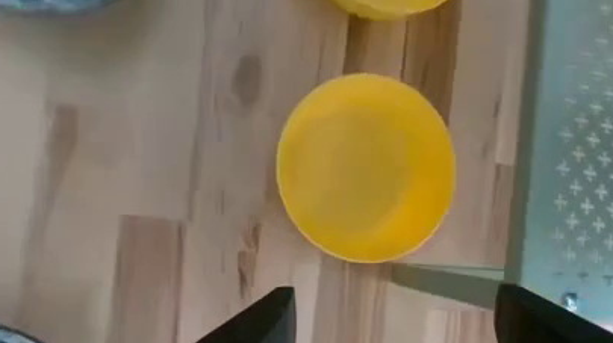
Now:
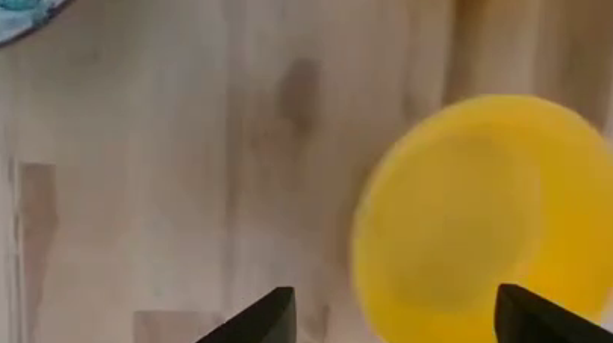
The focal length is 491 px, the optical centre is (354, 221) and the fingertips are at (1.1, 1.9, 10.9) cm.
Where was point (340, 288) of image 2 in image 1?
[269, 212]
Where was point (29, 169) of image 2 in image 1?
[61, 109]
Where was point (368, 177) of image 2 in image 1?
[284, 125]
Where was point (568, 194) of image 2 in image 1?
[420, 152]
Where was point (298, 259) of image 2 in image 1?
[239, 190]
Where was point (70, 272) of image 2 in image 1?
[80, 182]
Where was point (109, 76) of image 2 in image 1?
[123, 55]
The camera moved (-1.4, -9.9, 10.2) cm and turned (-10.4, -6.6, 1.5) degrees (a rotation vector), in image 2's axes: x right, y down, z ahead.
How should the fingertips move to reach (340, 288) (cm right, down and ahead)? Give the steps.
Same point in image 1: (269, 212)
Lens distortion: small
Without the rotation = (269, 212) rotated by (10.4, 6.6, -1.5) degrees = (324, 124)
Disparity in y = 124 - 288 = -164 px
Pixels from centre = 124 - 221 = -97 px
Depth = (focal length * move down - pixels from centre * move ahead) / disparity = (491 * (-9.9) - (-97) * 10.2) / (-164) = (-4860.9 - (-989.4)) / (-164) = -3871.5 / (-164) = 23.6 cm
Right of the camera = (x - centre x) * depth / focal length = (340 - 354) * 23.6 / 491 = -0.7 cm
Down from the camera = (y - centre y) * depth / focal length = (288 - 221) * 23.6 / 491 = 3.2 cm
From the fingertips = (right, down, depth) - fingertips = (-0.7, 3.2, 23.6) - (1.1, 1.9, 10.9) = (-1.8, 1.3, 12.7) cm
Between the fingers? no
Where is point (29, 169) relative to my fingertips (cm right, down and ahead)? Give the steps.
Same point in image 1: (61, 109)
Lens distortion: small
Without the rotation = (61, 109) rotated by (10.4, 6.6, -1.5) degrees = (115, 27)
Disparity in y = 27 - 169 = -142 px
Pixels from centre = 27 - 221 = -194 px
Depth = (focal length * move down - pixels from centre * move ahead) / disparity = (491 * (-9.9) - (-194) * 10.2) / (-142) = (-4860.9 - (-1978.8)) / (-142) = -2882.1 / (-142) = 20.3 cm
Right of the camera ≈ -13.6 cm
Down from the camera ≈ -2.2 cm
From the fingertips = (right, down, depth) - fingertips = (-13.6, -2.2, 20.3) - (1.1, 1.9, 10.9) = (-14.7, -4.1, 9.4) cm
Between the fingers? no
